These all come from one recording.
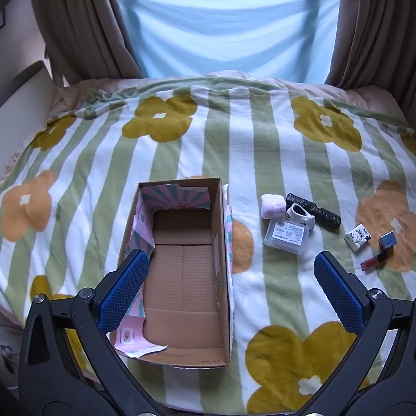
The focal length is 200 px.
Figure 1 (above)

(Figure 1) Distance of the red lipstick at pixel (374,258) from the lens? 356 mm
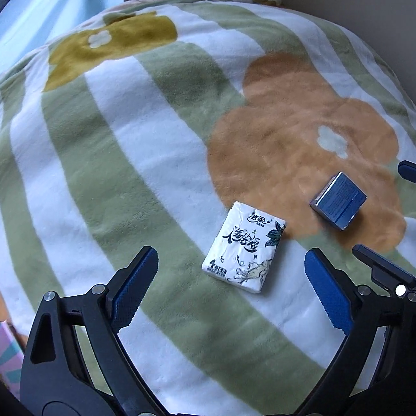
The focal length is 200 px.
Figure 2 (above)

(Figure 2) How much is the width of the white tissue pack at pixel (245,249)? 45 mm
